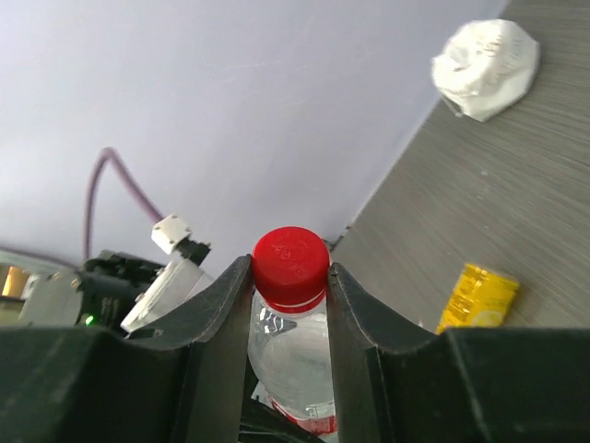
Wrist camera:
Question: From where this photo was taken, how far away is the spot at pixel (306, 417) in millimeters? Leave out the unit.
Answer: 220

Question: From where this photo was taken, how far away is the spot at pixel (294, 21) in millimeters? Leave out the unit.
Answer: 671

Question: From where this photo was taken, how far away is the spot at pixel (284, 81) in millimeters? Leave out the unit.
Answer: 725

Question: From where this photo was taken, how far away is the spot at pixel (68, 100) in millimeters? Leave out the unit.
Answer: 656

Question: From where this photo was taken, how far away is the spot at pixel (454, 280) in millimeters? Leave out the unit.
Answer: 564

